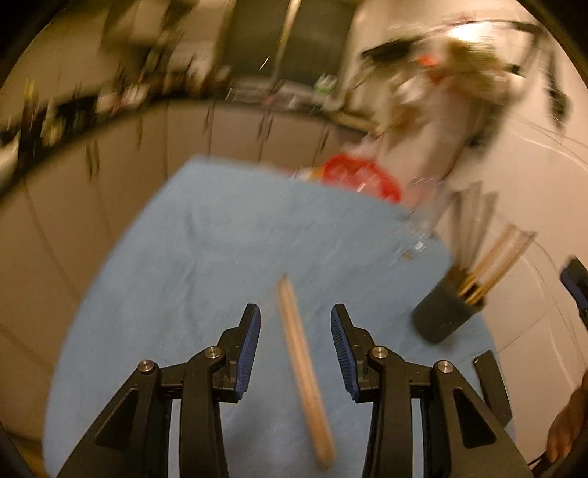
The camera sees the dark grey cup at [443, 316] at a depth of 25.7 cm.
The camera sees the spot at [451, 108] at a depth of 49.8 cm.
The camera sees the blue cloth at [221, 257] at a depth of 31.1 cm.
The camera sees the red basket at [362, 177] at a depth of 77.8 cm.
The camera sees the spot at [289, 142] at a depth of 136.3 cm.
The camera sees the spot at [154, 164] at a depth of 123.8 cm.
